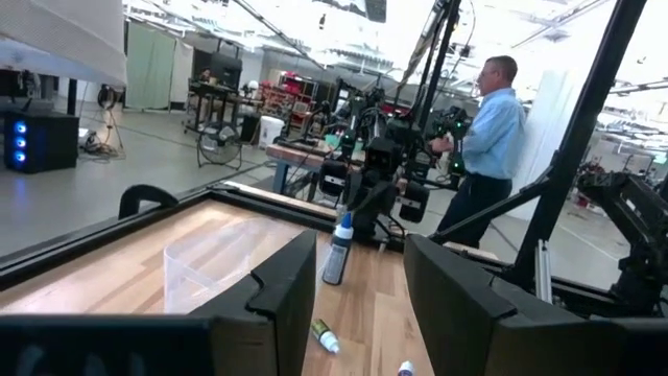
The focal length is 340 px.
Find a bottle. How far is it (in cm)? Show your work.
Position in the image: (341, 236)
Edges: (331, 284), (348, 212)
Size in the image = sqrt((348 - 331)^2 + (284 - 212)^2) = 74 px
Physical size ≈ 12.7 cm
Distance from the camera = focal length * physical size / size in the image = 340 * 12.7 / 74 = 58.4 cm
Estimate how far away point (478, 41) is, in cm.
456.7
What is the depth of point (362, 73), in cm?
533.4
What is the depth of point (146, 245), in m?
0.563
